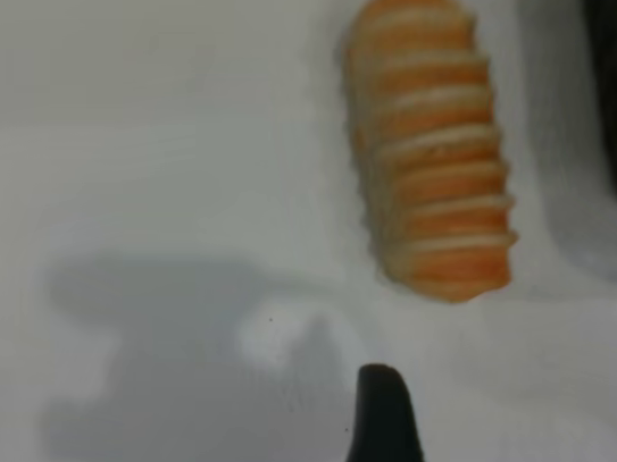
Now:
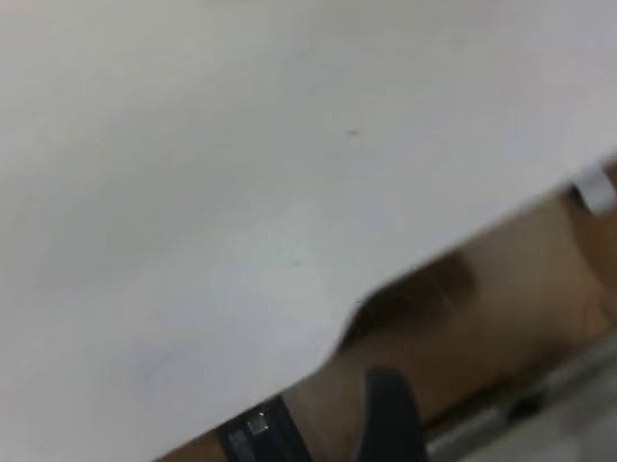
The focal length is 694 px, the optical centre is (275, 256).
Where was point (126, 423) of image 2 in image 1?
out of view
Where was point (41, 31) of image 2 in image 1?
[205, 251]
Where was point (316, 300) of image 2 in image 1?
out of view
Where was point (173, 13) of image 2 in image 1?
[370, 281]
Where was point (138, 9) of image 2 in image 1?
[330, 262]
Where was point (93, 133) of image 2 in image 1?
[223, 409]
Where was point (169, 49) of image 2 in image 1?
[351, 328]
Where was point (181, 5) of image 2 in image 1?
[383, 274]
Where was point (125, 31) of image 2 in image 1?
[306, 286]
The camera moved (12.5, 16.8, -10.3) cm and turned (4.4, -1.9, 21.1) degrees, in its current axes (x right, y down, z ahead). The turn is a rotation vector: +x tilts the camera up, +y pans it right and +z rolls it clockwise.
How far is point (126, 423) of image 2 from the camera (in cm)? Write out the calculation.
In image 1: out of view, so can't triangulate
Estimated depth ≈ 37.8 cm
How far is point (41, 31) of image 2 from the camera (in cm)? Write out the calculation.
In image 1: (205, 251)
Lens distortion: small
Corrected for the turn = (205, 251) rotated by (-4.4, 1.9, -21.1) degrees = (240, 325)
Disparity in y = 325 - 31 = 294 px
Pixels from centre = 325 - 256 = 69 px
Depth = (focal length · move down - pixels from centre · move ahead) / disparity = (694 · 16.8 - 69 · (-10.3)) / 294 = (11659.2 - (-710.7)) / 294 = 12369.9 / 294 = 42.1 cm
